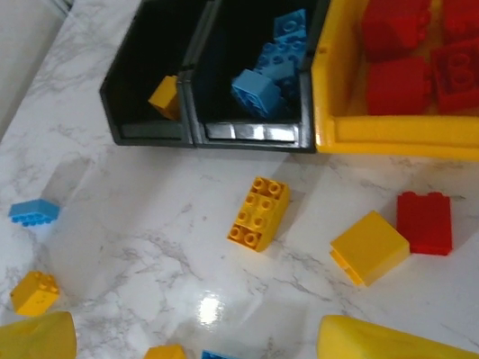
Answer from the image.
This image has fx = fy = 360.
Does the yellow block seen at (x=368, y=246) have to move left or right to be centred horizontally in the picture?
Left
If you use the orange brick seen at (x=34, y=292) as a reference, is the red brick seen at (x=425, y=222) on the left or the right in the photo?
Right
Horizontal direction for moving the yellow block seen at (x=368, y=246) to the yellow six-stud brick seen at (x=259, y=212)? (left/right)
Left
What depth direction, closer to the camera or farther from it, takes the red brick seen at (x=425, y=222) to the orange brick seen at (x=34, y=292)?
Farther
